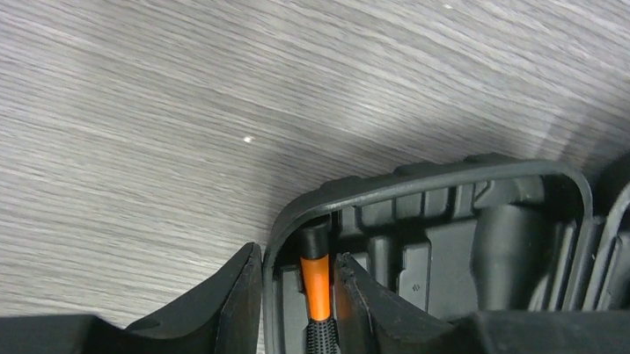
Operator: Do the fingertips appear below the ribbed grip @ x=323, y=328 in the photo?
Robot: No.
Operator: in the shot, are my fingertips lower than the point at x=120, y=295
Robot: No.
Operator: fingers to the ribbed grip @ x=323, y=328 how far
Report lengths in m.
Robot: About 0.04m from the ribbed grip @ x=323, y=328.
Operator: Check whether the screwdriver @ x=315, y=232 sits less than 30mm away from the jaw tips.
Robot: Yes
